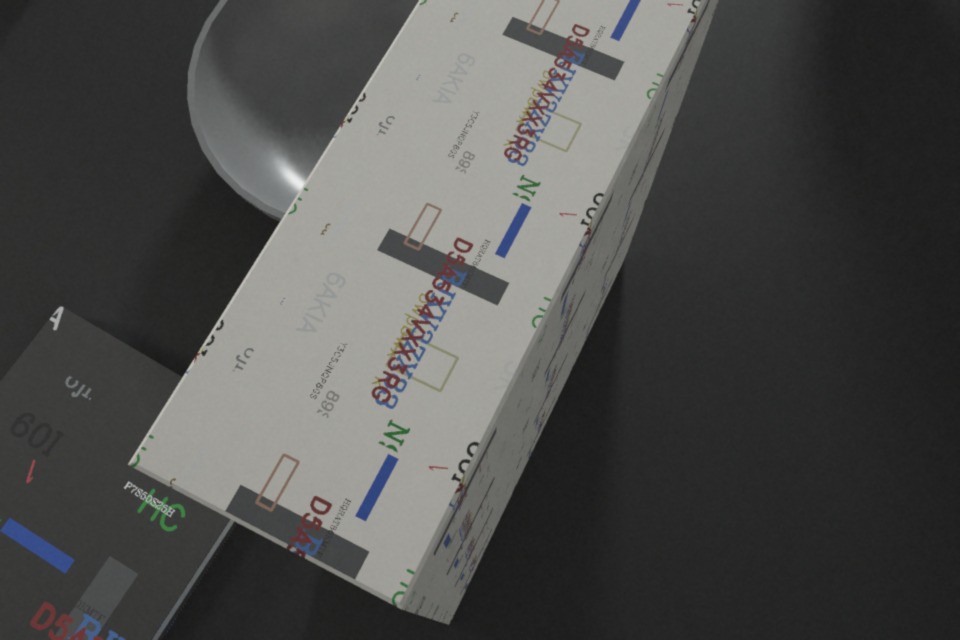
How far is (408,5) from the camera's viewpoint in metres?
0.43

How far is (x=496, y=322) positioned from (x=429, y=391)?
1.9cm

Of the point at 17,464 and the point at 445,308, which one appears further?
the point at 17,464

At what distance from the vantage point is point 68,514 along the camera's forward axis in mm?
354

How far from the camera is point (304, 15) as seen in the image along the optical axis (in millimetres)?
428

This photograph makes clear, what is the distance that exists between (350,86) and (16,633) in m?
0.27

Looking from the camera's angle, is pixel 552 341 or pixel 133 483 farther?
pixel 133 483

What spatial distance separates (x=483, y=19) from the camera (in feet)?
0.64

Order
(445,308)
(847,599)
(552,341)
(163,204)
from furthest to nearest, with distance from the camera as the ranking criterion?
1. (163,204)
2. (847,599)
3. (552,341)
4. (445,308)

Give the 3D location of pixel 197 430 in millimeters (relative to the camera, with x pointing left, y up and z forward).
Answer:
(52, -21, 166)

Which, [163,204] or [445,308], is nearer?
[445,308]

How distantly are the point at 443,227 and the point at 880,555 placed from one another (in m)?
0.27

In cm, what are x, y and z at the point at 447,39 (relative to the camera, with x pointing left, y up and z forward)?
(0.7, 6.1, 19.4)

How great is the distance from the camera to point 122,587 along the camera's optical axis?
0.34 meters

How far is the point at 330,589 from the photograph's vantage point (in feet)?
1.17

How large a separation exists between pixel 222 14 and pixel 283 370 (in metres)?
0.28

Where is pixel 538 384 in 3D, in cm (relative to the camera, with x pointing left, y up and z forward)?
(-1.5, -1.7, 23.2)

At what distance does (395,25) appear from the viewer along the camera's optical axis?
1.427 ft

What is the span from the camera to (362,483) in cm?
16.2

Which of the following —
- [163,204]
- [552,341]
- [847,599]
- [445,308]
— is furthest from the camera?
[163,204]

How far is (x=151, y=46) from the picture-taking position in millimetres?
443

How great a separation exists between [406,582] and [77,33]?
394 mm

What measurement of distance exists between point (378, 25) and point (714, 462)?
259 millimetres
